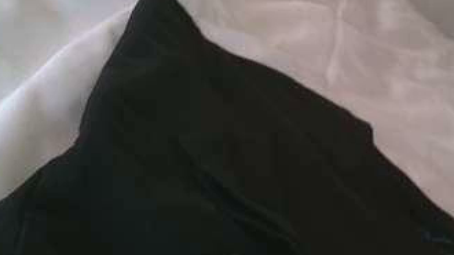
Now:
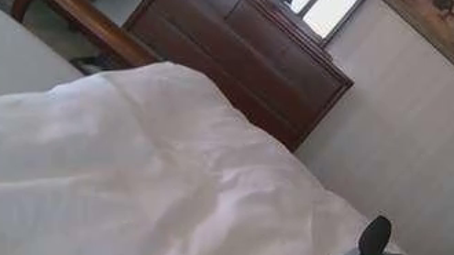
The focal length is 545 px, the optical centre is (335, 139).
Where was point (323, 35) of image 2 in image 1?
out of view
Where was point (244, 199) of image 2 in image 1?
out of view
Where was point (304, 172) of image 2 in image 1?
out of view
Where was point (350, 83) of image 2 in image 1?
out of view
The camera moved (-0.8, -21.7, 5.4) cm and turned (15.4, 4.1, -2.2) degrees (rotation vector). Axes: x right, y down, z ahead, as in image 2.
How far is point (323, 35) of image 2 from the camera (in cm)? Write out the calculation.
Same point in image 1: out of view, so can't triangulate
Estimated depth ~ 338.1 cm
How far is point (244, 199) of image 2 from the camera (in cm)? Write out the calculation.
Same point in image 1: out of view, so can't triangulate
Estimated depth ~ 93.4 cm
